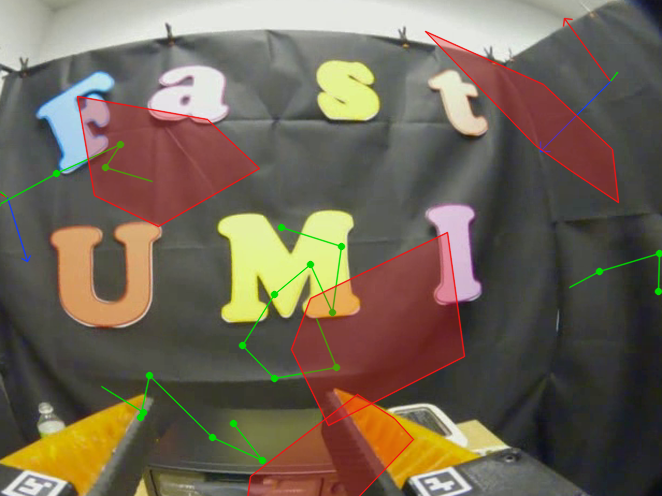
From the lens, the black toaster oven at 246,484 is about thirty-seven centimetres away.
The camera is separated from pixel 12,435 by fifty-five centimetres.
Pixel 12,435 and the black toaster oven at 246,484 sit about eighty-four centimetres from each other.
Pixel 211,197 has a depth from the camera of eighty-seven centimetres.
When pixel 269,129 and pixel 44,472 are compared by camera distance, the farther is pixel 269,129.
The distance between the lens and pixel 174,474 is thirty-six centimetres.
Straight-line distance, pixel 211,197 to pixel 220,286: twenty-seven centimetres.
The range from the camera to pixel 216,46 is ninety-two centimetres.
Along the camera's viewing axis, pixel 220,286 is eighty-two centimetres out.
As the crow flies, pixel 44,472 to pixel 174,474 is forty-four centimetres.
